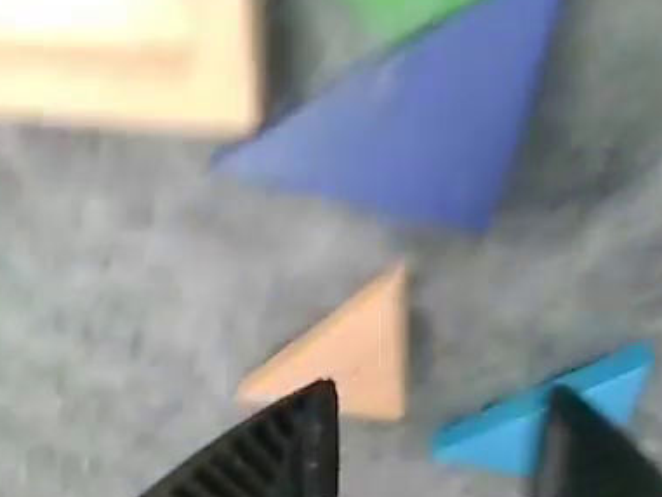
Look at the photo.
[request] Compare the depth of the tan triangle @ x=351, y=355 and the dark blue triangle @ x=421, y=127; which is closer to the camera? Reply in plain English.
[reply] The dark blue triangle is closest.
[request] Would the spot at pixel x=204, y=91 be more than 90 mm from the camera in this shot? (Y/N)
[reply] Y
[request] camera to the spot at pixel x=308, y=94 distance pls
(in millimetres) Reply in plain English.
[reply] Its depth is about 135 mm.
